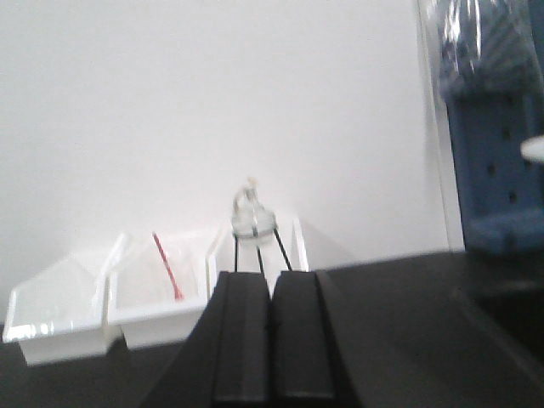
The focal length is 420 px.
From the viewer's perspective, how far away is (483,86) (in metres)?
0.716

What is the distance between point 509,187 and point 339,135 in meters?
0.334

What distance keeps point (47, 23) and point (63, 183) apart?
304 mm

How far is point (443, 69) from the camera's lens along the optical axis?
0.738 metres

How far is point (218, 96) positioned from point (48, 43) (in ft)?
1.095

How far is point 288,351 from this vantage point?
0.082m

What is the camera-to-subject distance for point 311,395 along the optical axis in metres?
0.072

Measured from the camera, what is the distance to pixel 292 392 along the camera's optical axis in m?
0.072

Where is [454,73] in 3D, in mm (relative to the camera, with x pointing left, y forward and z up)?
(-310, 717, 197)

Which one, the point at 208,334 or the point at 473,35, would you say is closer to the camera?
the point at 208,334

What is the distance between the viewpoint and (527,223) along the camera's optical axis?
0.762 meters

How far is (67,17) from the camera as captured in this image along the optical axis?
796 millimetres

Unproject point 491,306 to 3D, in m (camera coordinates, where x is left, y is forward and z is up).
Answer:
(-0.312, 0.600, -0.167)

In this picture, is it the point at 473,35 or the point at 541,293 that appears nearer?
the point at 541,293

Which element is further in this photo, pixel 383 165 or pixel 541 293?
pixel 383 165

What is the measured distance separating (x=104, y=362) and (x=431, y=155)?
0.687 m

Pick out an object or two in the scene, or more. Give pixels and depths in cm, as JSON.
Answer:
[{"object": "blue perforated panel", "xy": [489, 144], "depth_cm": 79.0}]

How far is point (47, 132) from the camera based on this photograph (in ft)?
2.704
